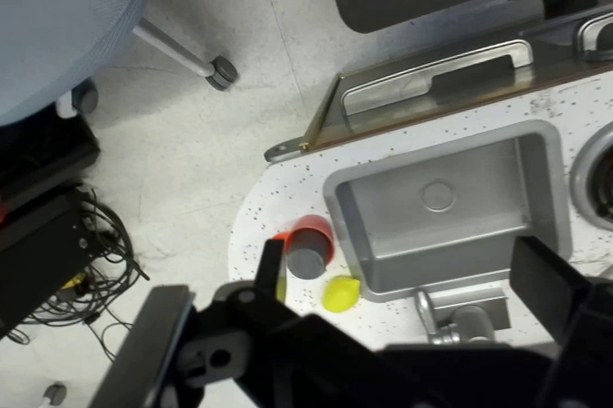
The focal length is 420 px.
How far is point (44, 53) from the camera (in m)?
0.54
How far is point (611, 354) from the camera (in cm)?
8.5
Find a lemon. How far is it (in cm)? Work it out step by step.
Pixel: (341, 294)
Edges: (323, 293), (360, 295)
Size in pixels = √((360 − 323)² + (295 − 293)²) = 37 px
Physical size ≈ 4.6 cm
Distance = focal length × physical size / size in pixels = 420 × 4.6 / 37 = 52.2 cm
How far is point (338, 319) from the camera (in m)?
0.56
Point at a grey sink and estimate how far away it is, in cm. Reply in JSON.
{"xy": [478, 199], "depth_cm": 52.3}
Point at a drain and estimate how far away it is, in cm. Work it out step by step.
Pixel: (437, 196)
Edges: (421, 195), (454, 195)
Size in pixels = 454 − 421 = 33 px
Physical size ≈ 4.1 cm
Distance = focal length × physical size / size in pixels = 420 × 4.1 / 33 = 52.2 cm
